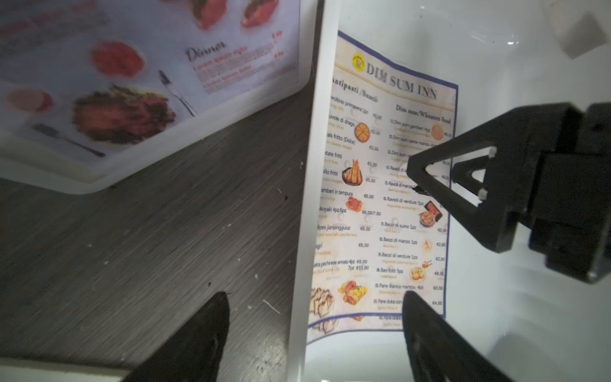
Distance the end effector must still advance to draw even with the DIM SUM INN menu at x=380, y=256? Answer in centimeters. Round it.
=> 7 cm
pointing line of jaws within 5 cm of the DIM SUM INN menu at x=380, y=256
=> no
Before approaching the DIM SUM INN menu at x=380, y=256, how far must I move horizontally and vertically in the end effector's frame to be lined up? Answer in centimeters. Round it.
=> right by 6 cm, down by 4 cm
